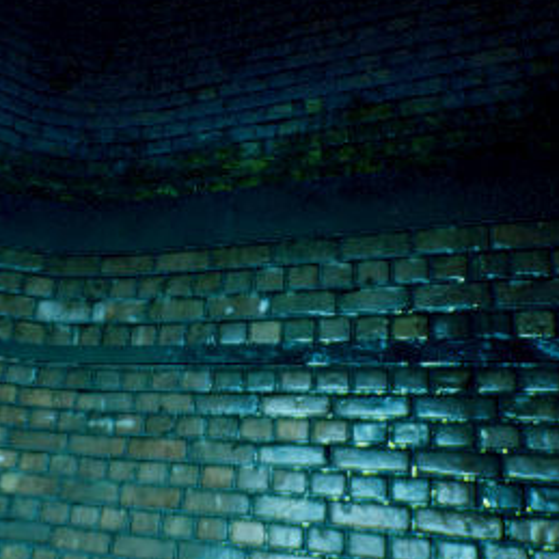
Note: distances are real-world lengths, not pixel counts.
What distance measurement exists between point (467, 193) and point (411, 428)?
92 cm

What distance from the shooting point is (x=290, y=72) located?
10.8ft

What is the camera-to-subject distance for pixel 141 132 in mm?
3450

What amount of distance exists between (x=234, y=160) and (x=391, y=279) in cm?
97

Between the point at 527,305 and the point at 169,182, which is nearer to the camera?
the point at 527,305

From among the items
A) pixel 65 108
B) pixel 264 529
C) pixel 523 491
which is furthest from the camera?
pixel 65 108

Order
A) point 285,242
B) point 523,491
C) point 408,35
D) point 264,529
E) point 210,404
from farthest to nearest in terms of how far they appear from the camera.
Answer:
point 408,35, point 285,242, point 210,404, point 264,529, point 523,491

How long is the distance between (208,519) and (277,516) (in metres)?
0.27

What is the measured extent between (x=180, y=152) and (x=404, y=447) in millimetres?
1739

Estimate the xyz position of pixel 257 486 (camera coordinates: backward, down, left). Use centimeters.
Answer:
(-256, 76, 9)

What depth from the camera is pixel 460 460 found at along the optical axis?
238cm

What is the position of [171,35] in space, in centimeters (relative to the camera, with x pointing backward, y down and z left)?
(-365, -132, 59)

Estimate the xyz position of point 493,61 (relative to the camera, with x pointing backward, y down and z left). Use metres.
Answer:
(-2.94, -0.91, -0.87)

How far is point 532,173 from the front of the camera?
8.78ft

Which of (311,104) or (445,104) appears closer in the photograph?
(445,104)

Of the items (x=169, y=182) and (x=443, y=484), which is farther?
(x=169, y=182)

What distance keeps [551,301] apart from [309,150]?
1.18m

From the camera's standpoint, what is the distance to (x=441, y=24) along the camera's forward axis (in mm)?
3097

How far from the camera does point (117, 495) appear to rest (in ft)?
8.95

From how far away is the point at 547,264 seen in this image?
2.55 m

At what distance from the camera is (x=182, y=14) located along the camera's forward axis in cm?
369

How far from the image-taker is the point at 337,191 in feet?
9.58

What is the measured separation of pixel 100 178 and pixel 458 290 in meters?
1.82
